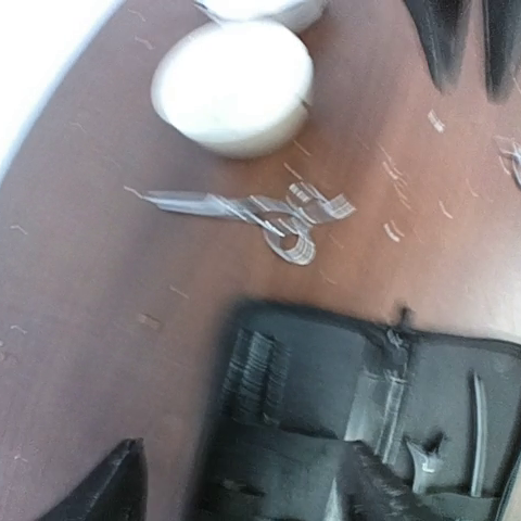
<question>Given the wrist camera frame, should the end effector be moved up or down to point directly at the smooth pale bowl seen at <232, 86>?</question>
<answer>To line up on the smooth pale bowl seen at <232, 86>, the camera view shows the gripper should go up.</answer>
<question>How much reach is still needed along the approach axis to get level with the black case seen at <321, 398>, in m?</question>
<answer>Along the tool axis, the black case seen at <321, 398> sits beyond the tool tip by 0.102 meters.</answer>
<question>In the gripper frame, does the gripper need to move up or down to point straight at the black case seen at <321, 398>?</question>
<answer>In the gripper frame, the vertical direction toward the black case seen at <321, 398> is down.</answer>
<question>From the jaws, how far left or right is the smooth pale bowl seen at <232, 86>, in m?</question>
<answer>Seen from the wrist camera, the smooth pale bowl seen at <232, 86> is offset from the fingertips by 0.009 meters left.</answer>
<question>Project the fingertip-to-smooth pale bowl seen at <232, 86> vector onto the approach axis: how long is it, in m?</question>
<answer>In the gripper's forward direction, the gap from the tips to the smooth pale bowl seen at <232, 86> measures 0.258 meters.</answer>
